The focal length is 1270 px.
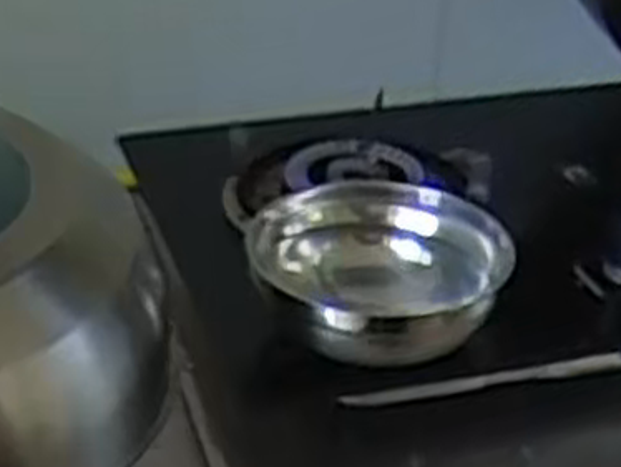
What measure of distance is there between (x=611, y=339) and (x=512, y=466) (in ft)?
0.406

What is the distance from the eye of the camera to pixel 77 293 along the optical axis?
2.150 ft

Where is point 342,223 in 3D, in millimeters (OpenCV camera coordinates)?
(22, -7, 896)

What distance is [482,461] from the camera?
3.114 feet

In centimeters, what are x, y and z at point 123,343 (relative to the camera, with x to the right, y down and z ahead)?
(-10.0, 5.9, 67.6)

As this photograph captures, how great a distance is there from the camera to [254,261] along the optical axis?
0.823 metres

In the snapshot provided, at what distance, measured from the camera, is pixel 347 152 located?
3.415ft

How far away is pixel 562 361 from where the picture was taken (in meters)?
0.888

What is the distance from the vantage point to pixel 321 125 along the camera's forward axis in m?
1.152

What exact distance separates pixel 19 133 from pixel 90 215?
0.063 metres

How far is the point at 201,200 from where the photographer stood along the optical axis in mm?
1155

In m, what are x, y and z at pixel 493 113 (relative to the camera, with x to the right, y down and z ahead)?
(0.171, -0.111, 1.215)

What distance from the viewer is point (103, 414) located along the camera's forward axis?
0.659 metres

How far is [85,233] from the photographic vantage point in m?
0.704
